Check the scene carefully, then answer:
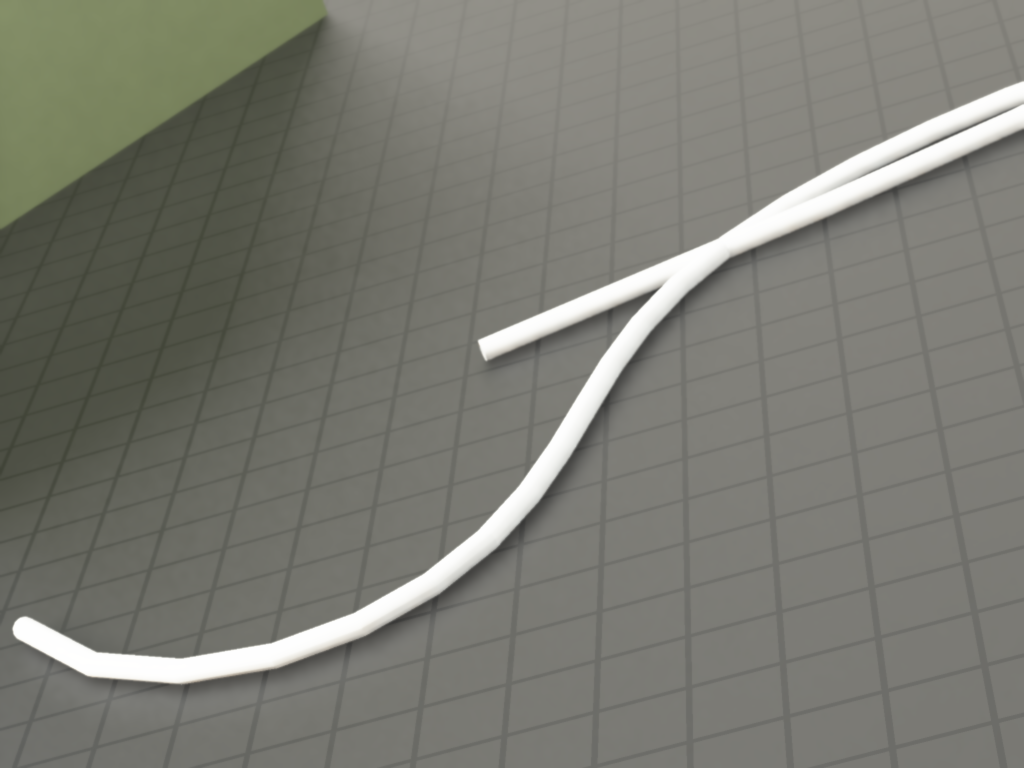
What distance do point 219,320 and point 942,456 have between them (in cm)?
18.6

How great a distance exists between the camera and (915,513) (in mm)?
408

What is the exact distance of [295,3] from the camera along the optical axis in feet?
2.33

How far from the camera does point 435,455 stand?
476 millimetres

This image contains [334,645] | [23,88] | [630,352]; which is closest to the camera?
[334,645]

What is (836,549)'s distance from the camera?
1.334 ft

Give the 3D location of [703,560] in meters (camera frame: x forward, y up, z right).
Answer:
(0.416, -0.025, 0.027)

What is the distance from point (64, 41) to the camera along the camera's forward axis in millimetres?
663

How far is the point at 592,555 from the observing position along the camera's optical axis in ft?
1.41

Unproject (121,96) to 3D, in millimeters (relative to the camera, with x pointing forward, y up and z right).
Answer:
(676, 67, -91)

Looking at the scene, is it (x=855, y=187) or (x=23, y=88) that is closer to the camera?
(x=855, y=187)

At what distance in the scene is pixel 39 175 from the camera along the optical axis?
2.169ft

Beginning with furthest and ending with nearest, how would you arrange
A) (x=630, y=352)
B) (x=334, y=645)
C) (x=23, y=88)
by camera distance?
(x=23, y=88) > (x=630, y=352) > (x=334, y=645)

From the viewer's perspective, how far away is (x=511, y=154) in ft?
1.93

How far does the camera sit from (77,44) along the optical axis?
0.67 metres

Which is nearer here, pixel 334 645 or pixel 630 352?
pixel 334 645

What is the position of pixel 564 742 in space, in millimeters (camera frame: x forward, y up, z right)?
(386, -48, 7)

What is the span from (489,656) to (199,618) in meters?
0.06

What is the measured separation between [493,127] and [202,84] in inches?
4.43

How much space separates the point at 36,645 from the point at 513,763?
0.11m

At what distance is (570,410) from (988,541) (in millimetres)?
92
